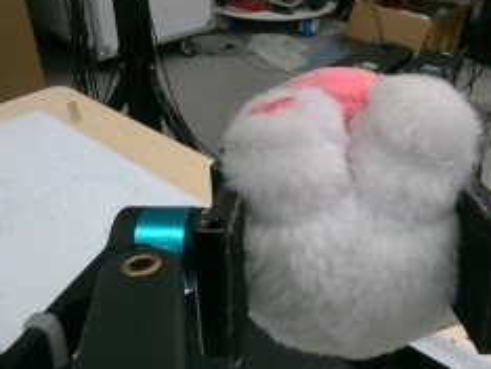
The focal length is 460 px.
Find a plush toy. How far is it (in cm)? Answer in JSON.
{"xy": [353, 191], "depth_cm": 8.8}
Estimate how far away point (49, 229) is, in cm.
43.9
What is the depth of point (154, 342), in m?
0.054
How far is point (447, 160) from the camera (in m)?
0.087
